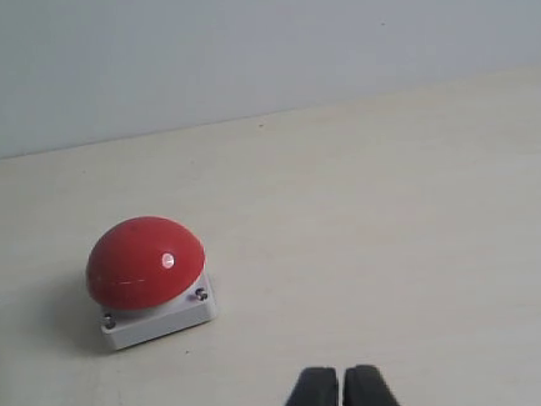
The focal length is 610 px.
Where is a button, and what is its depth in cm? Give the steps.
Position in the image: (144, 262)
Opposite edges: (129, 219), (167, 335)
Span in the image = √((167 − 129)² + (335 − 219)²) = 122 px
Actual span ≈ 9.3 cm
Depth = focal length × actual span ÷ span in the image = 610 × 9.3 ÷ 122 = 46.5 cm
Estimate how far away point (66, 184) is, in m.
0.657
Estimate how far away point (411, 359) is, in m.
0.428
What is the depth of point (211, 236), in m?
0.559
